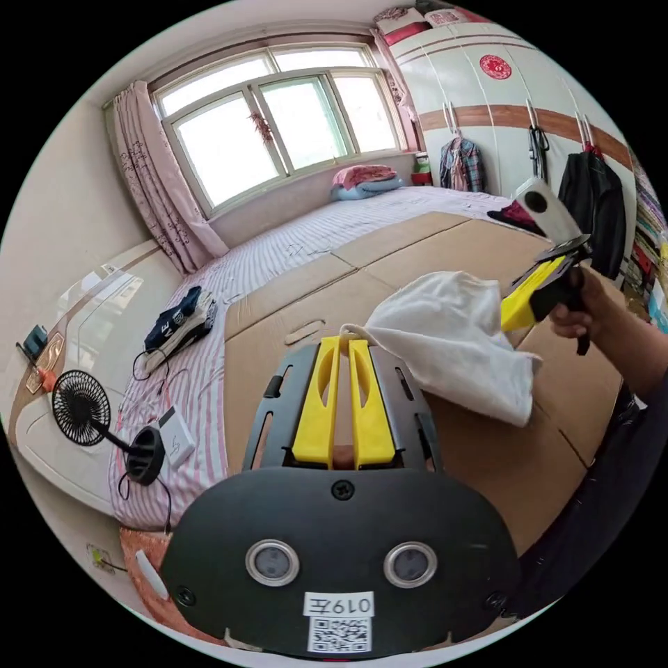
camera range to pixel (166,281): 1242 mm
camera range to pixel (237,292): 874 mm
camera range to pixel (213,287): 1099 mm
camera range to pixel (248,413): 366 mm
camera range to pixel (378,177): 1544 mm
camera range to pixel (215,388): 457 mm
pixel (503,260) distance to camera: 431 mm
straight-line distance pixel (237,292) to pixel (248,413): 703 mm
